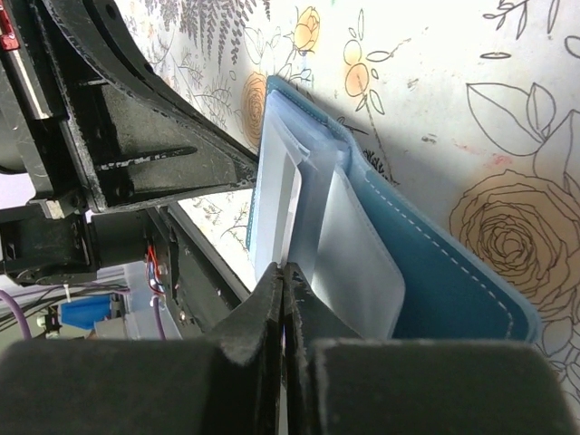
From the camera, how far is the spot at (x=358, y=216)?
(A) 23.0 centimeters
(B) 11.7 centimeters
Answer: (B)
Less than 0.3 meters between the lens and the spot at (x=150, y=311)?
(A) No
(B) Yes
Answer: (A)
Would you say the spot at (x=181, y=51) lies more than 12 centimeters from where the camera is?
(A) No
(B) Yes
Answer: (B)
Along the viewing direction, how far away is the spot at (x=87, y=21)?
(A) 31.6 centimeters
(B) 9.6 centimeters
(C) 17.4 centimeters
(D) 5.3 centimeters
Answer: (C)
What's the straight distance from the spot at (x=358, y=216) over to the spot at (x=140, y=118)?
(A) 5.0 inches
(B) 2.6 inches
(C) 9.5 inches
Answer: (A)
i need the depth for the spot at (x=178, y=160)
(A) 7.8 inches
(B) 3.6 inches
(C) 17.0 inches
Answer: (A)
